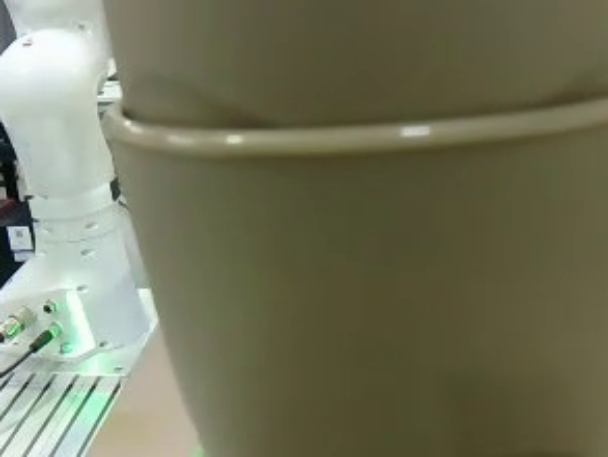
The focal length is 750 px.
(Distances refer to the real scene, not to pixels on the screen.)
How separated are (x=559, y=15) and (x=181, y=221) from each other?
41 millimetres

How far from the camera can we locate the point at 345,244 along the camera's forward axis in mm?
66

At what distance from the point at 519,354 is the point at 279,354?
0.95 inches

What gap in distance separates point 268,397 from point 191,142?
28mm

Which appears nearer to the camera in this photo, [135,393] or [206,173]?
[206,173]

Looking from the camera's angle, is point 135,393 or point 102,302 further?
point 102,302

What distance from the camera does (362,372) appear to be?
0.236 ft

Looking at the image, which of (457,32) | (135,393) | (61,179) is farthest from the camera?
(61,179)

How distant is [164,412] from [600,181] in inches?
20.59

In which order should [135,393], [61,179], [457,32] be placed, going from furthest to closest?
[61,179], [135,393], [457,32]

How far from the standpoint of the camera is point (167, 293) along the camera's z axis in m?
0.081

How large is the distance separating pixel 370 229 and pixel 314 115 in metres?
0.011

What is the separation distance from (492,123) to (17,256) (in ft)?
7.602

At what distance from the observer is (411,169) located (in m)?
0.063

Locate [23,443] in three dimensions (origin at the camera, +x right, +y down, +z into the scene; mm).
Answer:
(-304, 229, 738)

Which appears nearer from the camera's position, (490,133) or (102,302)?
(490,133)

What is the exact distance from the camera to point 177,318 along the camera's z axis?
0.081m

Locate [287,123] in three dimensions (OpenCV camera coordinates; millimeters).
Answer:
(-2, -9, 64)

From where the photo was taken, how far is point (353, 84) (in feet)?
0.203

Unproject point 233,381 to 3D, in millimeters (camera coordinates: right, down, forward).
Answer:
(-8, 17, 79)

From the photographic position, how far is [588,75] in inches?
2.46

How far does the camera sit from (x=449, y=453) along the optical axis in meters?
0.076

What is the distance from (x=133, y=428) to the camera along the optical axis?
1.732 feet
